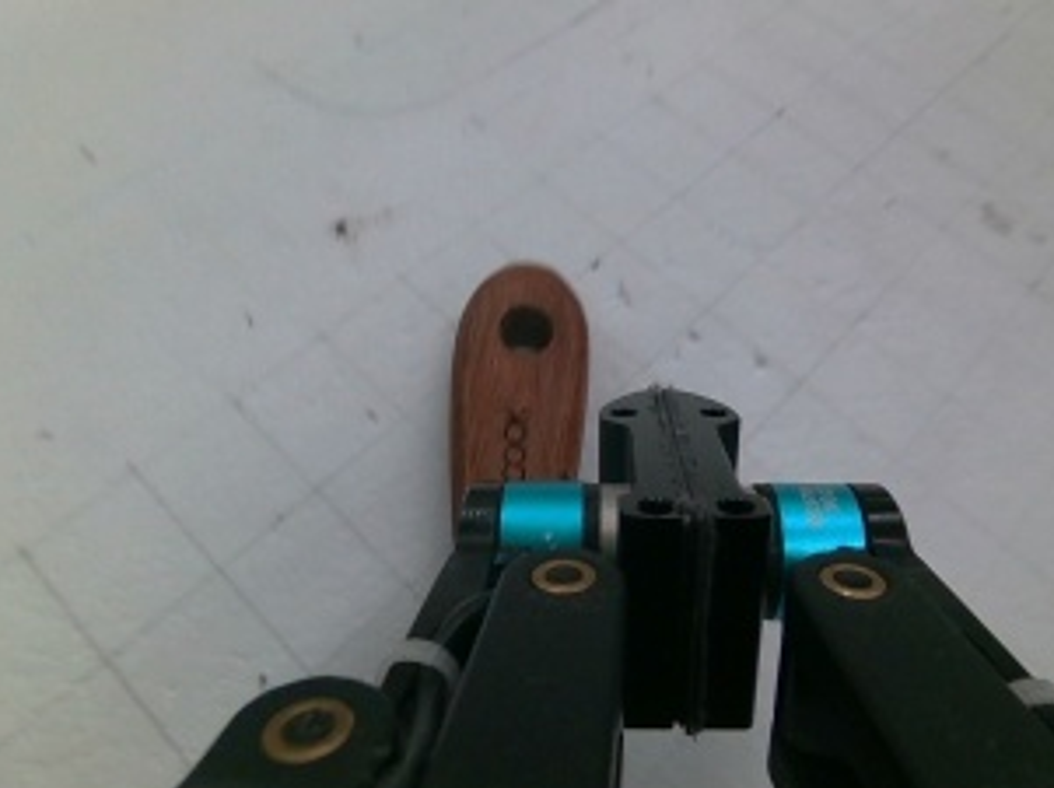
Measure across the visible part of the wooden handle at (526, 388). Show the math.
Physical size ≈ 2.4 cm
Endpoints: (453, 388), (586, 388)
Size in pixels = 586 - 453 = 133 px
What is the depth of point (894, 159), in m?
0.180
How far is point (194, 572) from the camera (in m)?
0.121
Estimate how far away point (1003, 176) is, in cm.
18.1
